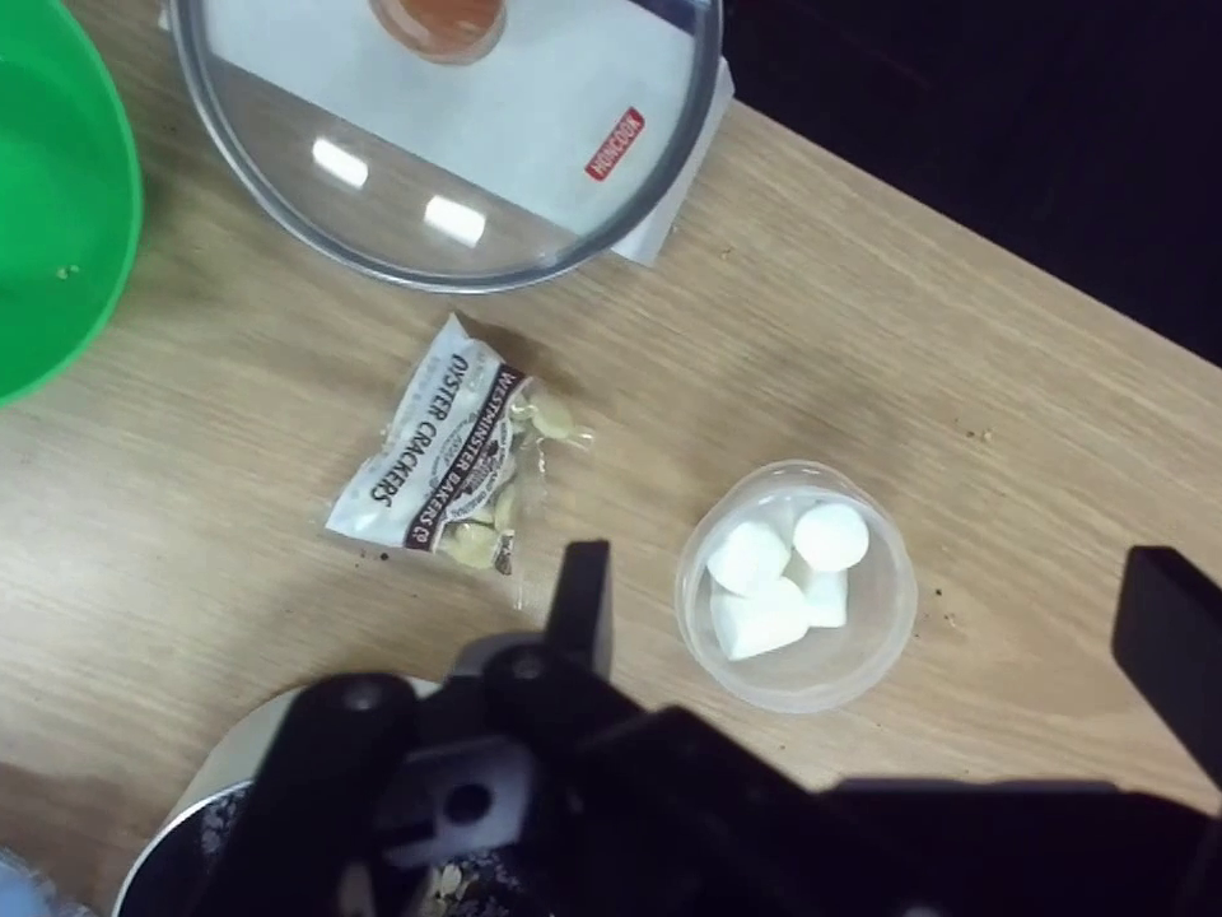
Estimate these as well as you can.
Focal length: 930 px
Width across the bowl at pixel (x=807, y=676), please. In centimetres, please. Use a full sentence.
The bowl at pixel (x=807, y=676) is approximately 9.4 centimetres in width.
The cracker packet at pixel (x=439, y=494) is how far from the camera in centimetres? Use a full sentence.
The distance between the camera and the cracker packet at pixel (x=439, y=494) comes out to 37.1 centimetres.
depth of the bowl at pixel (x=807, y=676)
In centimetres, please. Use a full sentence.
The camera depth at the bowl at pixel (x=807, y=676) is 37.9 centimetres.
